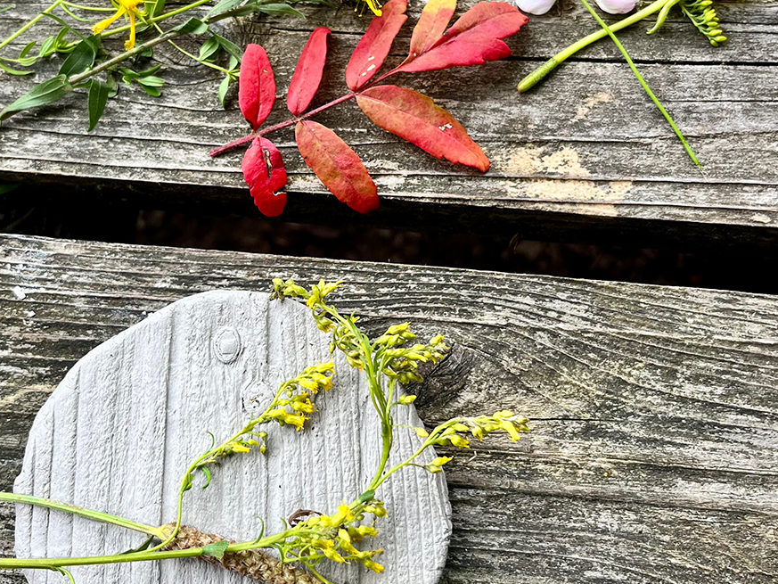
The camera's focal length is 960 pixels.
Operator: What's the depth to the yellow flower cluster seen at column 299, row 396 (cm)? Return JSON.
Robot: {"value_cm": 21}
Operator: What's the depth to the red leaflet seen at column 421, row 123 (cm)? Return JSON.
Robot: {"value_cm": 23}
Operator: What's the depth to pixel column 588, row 105 (cm)? Return JSON.
Robot: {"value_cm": 24}
